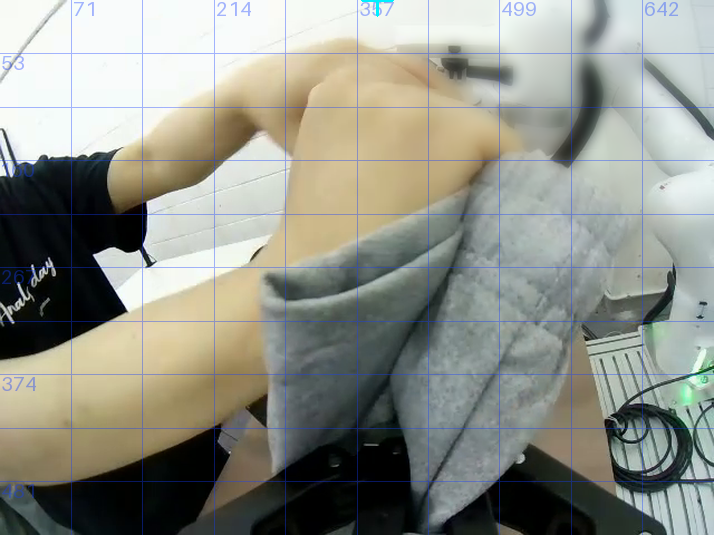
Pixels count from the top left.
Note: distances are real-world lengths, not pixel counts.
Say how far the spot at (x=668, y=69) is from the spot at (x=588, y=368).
~1601mm
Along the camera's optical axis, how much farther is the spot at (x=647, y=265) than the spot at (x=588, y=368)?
~1076mm
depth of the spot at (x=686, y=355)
~541mm
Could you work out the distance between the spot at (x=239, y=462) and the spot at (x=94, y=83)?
~2393mm
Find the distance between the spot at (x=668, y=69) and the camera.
~1222mm
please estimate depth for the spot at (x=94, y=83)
~1887mm
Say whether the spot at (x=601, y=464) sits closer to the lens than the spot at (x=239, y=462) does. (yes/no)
Yes
